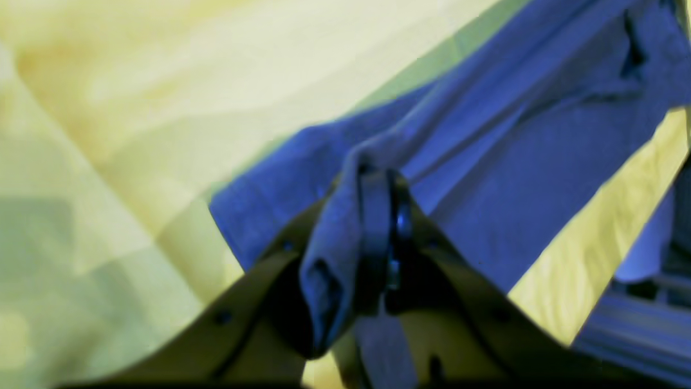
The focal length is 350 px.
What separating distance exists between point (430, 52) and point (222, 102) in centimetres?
13.6

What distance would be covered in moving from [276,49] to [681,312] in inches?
19.29

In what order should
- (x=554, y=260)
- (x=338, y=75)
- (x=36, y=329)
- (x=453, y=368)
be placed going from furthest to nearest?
(x=554, y=260)
(x=338, y=75)
(x=36, y=329)
(x=453, y=368)

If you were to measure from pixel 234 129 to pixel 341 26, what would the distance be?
8.4 centimetres

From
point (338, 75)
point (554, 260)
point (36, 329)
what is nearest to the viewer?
point (36, 329)

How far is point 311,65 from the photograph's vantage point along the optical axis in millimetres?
192

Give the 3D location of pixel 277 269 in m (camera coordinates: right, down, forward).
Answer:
(-0.015, 0.017, 0.080)

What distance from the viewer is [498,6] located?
0.890 feet

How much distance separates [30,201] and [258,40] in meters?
0.118

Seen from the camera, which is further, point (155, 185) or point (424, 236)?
point (155, 185)

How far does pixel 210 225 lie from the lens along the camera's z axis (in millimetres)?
170

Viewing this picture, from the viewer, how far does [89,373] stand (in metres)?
0.147

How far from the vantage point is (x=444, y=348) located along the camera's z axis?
0.072 metres

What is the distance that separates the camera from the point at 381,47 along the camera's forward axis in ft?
0.695

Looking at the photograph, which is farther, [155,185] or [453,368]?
[155,185]

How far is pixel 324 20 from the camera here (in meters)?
0.195

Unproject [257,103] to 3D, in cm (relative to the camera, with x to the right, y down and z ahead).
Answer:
(-4.4, -4.5, 18.0)

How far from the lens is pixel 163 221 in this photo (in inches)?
6.27

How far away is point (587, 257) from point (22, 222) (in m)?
0.433

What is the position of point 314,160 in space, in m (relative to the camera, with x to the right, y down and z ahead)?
(-0.015, -0.017, 0.174)

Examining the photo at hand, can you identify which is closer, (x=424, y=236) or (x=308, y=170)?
(x=424, y=236)

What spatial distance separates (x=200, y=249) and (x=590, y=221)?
36.9cm

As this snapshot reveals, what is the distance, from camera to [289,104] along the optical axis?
18.7 cm
